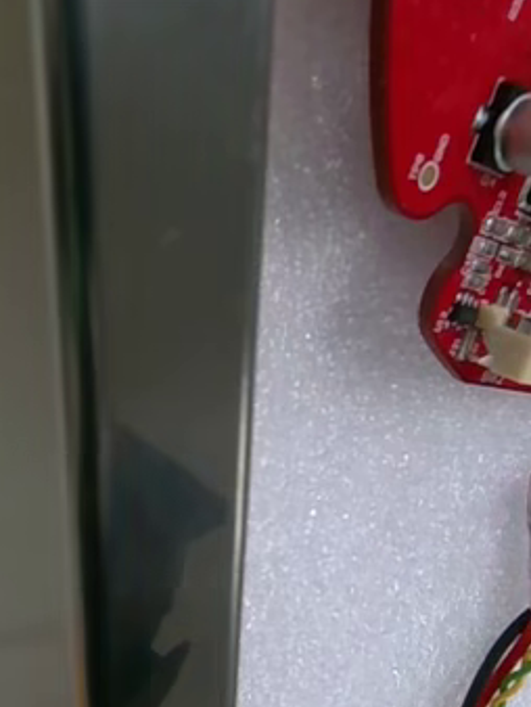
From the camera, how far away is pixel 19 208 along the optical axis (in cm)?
9.0

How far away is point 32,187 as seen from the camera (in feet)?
0.295

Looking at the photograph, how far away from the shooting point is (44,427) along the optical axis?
0.100 meters

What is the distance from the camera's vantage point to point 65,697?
11.7 cm

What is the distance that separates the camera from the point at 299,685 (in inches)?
5.97
